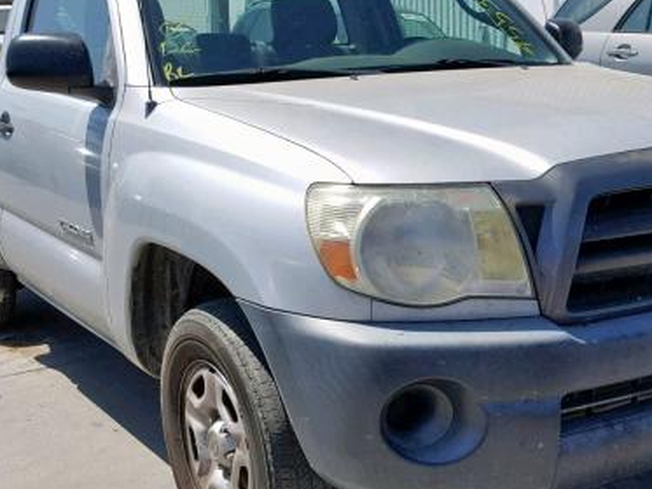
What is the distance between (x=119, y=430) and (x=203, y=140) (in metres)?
1.67

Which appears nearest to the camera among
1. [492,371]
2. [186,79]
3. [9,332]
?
[492,371]

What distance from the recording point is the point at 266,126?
2.79 m

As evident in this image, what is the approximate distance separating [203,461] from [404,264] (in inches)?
40.3

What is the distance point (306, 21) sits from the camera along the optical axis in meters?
3.75

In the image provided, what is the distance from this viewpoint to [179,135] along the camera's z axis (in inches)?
118

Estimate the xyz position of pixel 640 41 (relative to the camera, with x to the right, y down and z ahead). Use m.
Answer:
(2.14, -1.38, 7.07)

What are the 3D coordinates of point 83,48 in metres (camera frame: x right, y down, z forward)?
(-0.78, -0.63, 3.45)

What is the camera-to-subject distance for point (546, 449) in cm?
237

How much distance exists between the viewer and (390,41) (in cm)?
384

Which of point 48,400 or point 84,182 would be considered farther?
point 48,400

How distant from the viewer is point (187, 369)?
119 inches

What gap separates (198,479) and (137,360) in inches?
20.0

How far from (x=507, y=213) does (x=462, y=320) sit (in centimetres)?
26

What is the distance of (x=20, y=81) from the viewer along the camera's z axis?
347 cm

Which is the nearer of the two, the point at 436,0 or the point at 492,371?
the point at 492,371

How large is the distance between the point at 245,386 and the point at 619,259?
956 millimetres

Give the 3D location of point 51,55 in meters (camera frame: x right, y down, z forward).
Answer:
(-0.86, -0.60, 3.41)

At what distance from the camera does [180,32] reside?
3.52m

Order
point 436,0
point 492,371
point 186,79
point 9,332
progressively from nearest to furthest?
point 492,371, point 186,79, point 436,0, point 9,332

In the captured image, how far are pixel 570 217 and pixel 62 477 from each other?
2.19 meters

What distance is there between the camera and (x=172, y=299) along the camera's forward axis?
130 inches

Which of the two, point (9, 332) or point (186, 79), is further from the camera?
point (9, 332)
